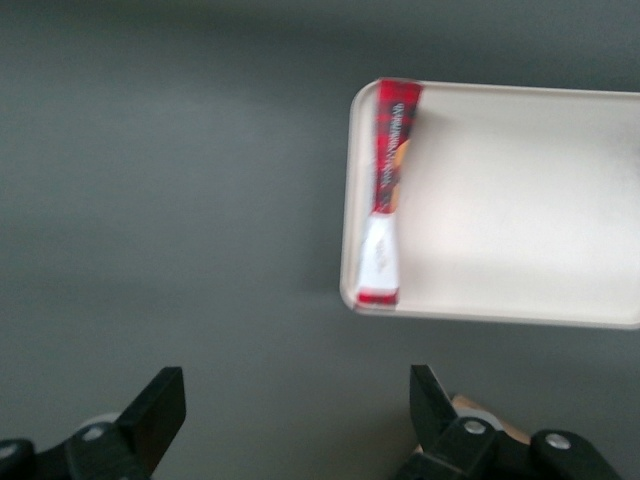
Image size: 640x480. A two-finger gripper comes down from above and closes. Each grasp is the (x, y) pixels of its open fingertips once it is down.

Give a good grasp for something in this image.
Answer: [[357, 196], [405, 199]]

